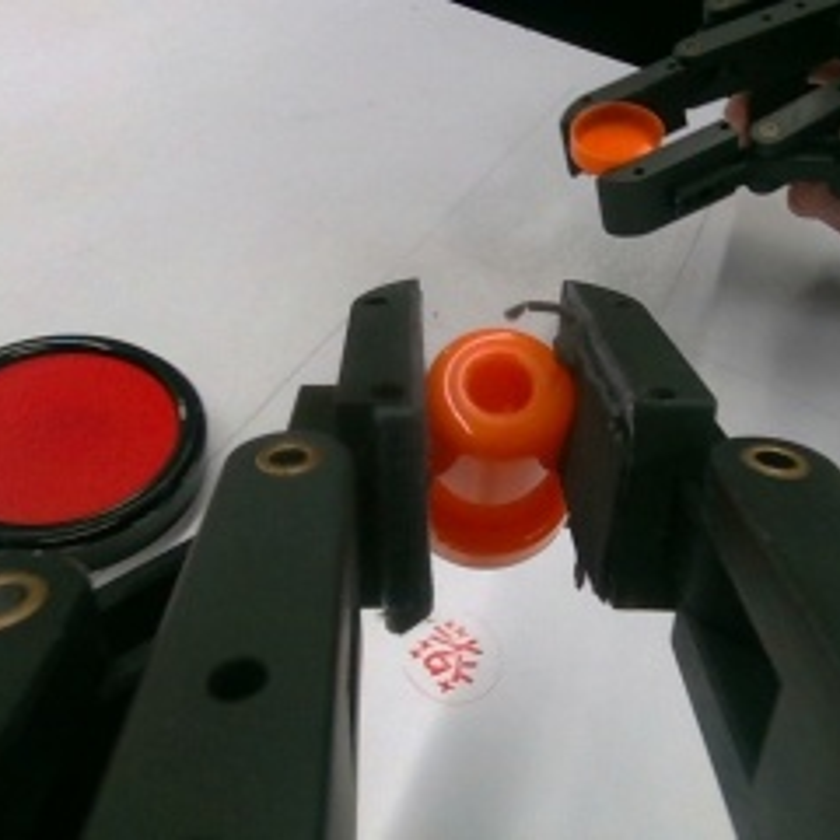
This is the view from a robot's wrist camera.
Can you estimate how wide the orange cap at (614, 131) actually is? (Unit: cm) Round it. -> 3cm
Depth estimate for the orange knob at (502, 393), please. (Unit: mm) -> 99mm
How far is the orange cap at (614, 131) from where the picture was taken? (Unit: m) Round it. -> 0.23m
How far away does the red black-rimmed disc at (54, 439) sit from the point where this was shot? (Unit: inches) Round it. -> 7in
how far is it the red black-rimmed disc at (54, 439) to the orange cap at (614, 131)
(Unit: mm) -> 178mm
